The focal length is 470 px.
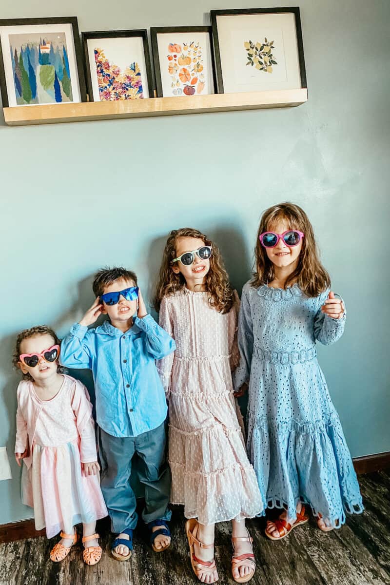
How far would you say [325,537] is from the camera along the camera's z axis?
1760 millimetres

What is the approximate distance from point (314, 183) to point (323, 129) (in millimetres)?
203

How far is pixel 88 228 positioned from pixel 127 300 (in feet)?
1.07

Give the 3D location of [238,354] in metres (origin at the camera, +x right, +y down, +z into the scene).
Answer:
(0.17, 0.24, 1.85)

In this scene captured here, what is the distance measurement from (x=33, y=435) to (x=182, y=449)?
543 mm

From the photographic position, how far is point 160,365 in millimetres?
1762

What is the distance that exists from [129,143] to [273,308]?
0.79 meters

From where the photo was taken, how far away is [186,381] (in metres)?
1.73

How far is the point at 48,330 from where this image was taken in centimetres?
171

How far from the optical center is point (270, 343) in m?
1.71

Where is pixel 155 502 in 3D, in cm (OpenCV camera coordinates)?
(-15, 81, 183)

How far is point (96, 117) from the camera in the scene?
1.65 meters

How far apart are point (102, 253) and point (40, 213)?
260mm

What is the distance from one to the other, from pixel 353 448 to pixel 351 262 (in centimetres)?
82

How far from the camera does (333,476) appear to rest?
1714 millimetres

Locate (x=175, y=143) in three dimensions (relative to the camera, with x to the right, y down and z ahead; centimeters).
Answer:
(-7, -55, 175)

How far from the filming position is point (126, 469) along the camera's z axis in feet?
5.83

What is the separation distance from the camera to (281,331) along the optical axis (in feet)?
5.56
